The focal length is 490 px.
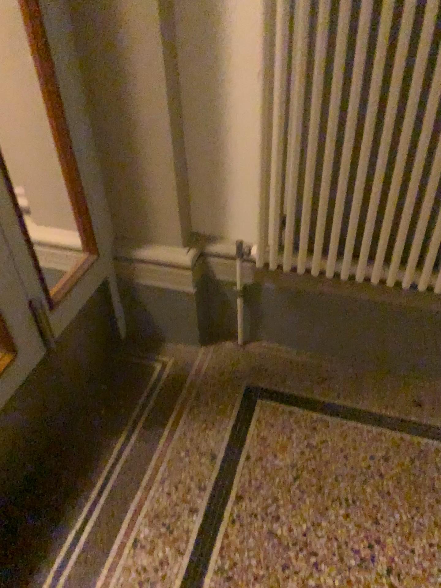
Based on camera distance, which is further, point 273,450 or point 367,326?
point 367,326

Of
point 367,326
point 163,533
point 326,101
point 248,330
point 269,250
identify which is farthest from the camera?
point 248,330

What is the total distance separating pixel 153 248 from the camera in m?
1.72

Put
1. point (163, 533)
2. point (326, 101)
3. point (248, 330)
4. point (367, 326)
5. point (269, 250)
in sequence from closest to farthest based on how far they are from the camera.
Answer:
point (326, 101) → point (163, 533) → point (269, 250) → point (367, 326) → point (248, 330)

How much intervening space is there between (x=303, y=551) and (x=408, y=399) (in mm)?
646

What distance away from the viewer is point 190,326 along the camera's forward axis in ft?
6.17

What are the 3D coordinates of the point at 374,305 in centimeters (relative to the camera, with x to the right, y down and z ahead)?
(54, 6, 169)

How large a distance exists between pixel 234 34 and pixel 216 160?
39 centimetres

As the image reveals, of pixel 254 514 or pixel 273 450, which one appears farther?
pixel 273 450

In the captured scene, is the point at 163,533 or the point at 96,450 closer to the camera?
the point at 163,533

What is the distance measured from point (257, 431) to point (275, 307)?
1.55 feet

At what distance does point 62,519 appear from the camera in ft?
4.56

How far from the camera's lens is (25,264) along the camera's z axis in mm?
1304

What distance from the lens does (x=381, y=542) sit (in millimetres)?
1324

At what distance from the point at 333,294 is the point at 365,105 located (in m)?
0.68

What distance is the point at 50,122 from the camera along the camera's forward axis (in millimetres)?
1538

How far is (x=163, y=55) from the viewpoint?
1.32m

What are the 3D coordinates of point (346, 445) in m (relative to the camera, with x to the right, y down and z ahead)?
(0.40, 0.50, 1.54)

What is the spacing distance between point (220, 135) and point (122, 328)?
865 millimetres

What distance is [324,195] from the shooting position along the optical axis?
4.90 ft

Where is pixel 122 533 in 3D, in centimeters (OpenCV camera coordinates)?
(-27, 68, 136)

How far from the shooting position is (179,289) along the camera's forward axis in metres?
1.78

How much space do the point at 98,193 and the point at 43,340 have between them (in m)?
0.50
